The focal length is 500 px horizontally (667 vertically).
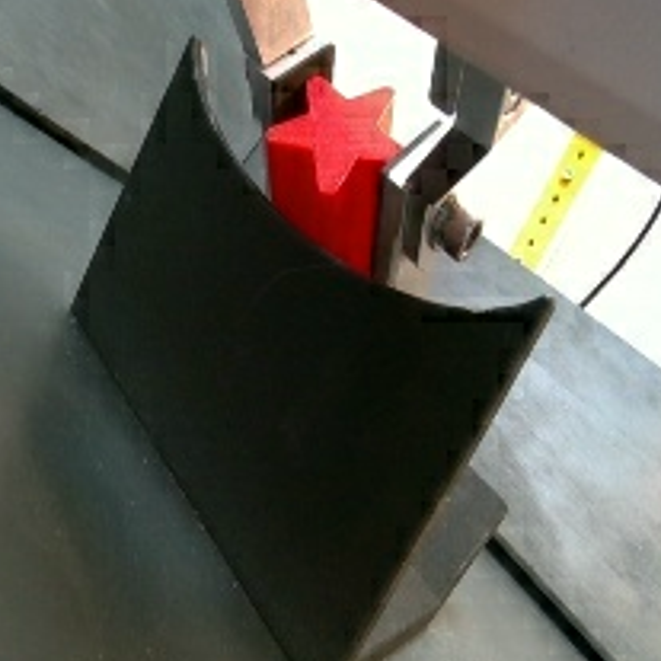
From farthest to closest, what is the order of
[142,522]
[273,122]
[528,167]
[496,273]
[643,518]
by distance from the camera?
[528,167]
[496,273]
[643,518]
[273,122]
[142,522]

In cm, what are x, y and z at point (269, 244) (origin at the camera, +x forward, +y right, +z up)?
(12.4, -1.5, 1.6)

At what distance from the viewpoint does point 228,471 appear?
12.0 cm

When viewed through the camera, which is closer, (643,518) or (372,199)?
(372,199)

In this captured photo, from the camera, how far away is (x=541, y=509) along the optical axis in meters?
0.31

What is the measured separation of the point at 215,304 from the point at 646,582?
0.29 m

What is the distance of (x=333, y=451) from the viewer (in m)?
0.11

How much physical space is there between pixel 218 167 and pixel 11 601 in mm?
93

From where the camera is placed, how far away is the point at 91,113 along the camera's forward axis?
0.35m

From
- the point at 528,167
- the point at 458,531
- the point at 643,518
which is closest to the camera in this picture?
the point at 458,531

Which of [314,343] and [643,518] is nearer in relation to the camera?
[314,343]

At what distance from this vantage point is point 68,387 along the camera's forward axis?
0.12m

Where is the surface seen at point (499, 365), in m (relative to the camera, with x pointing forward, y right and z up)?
(0.095, 0.032, -0.005)

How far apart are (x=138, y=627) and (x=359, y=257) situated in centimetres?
7.7

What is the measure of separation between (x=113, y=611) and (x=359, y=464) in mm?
51

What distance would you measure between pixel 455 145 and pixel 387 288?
0.03 meters

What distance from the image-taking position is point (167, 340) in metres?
0.14

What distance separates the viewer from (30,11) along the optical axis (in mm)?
320

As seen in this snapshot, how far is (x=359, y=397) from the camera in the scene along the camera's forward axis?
0.11 m

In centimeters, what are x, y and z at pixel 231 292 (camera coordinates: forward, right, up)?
(12.7, -2.5, 0.7)

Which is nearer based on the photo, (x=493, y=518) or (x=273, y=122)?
(x=273, y=122)

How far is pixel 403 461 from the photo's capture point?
0.329ft
